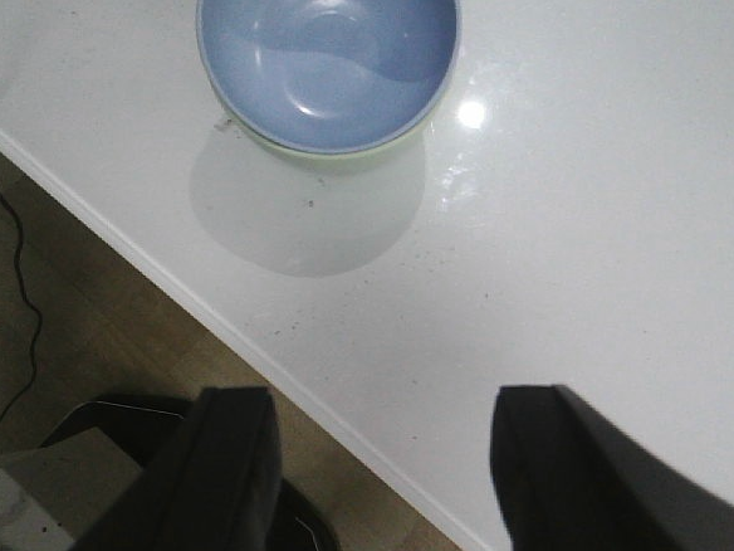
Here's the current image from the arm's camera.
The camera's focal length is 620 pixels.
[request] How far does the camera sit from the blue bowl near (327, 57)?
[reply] The camera is 0.394 m from the blue bowl near (327, 57).
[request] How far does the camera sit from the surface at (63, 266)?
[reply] The camera is 1.121 m from the surface at (63, 266).
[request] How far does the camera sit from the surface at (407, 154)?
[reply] The camera is 0.381 m from the surface at (407, 154).
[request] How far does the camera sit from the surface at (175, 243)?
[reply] The camera is 0.362 m from the surface at (175, 243).
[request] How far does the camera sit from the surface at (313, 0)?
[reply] The camera is 0.373 m from the surface at (313, 0).
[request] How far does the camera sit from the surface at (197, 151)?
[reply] The camera is 0.380 m from the surface at (197, 151).
